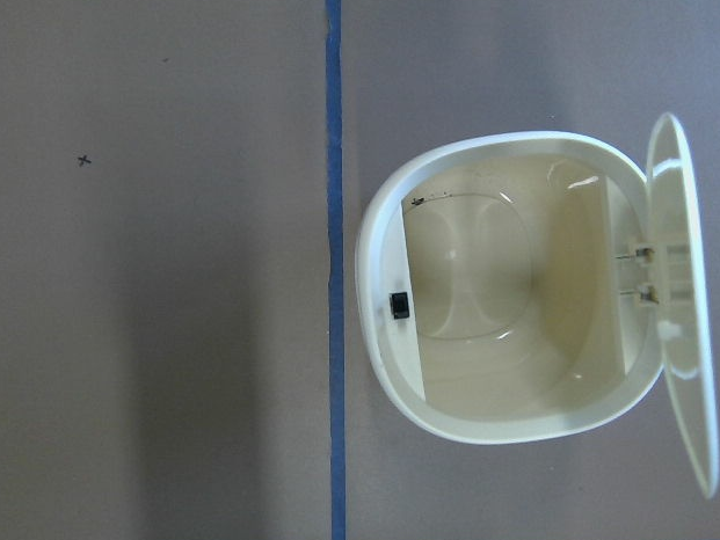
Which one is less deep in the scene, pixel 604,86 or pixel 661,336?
pixel 661,336
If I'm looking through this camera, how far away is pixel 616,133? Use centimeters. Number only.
35.7
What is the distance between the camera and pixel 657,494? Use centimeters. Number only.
37.7
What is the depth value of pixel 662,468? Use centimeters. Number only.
37.6
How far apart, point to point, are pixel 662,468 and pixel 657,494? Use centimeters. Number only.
1.9
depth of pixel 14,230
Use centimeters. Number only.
36.1
